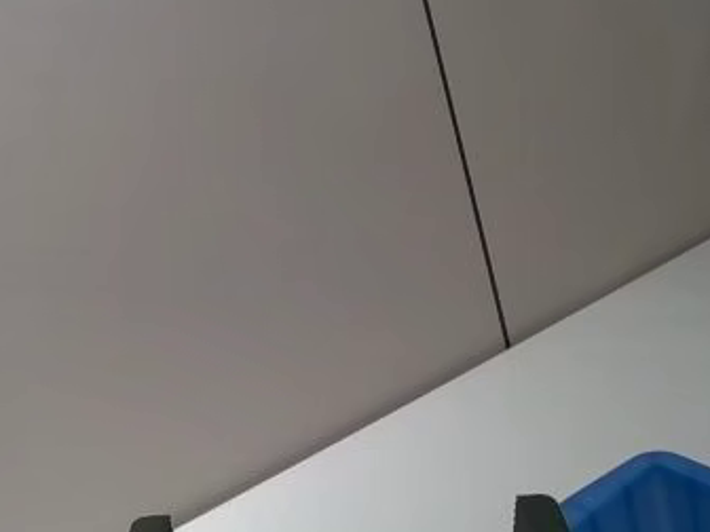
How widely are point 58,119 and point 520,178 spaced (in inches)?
13.65

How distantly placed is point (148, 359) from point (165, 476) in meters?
0.080

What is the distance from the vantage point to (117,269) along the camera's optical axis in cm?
50.0

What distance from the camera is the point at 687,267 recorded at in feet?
2.339

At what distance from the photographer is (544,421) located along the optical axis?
1.829ft

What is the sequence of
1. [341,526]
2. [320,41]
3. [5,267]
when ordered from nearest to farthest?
[5,267], [341,526], [320,41]

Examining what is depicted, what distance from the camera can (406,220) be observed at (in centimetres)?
60.1

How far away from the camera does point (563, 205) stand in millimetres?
672

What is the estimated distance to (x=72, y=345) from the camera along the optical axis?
0.494m

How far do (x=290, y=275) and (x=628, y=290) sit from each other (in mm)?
302

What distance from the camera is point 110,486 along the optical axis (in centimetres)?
52.0

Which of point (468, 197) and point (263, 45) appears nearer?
point (263, 45)

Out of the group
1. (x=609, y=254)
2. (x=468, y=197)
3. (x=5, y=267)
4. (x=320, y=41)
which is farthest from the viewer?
(x=609, y=254)

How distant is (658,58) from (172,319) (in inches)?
17.70

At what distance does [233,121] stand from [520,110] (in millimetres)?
232

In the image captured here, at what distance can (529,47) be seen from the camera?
2.065ft

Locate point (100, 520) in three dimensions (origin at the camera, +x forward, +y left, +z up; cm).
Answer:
(52.0, 16.2, -16.2)

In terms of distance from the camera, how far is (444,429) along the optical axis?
57.9 centimetres

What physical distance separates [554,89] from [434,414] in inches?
10.41

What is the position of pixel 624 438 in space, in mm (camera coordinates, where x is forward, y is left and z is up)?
(520, -163, -105)

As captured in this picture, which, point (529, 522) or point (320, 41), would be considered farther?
point (320, 41)

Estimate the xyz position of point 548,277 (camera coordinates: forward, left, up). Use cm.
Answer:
(67.8, -15.3, -0.9)
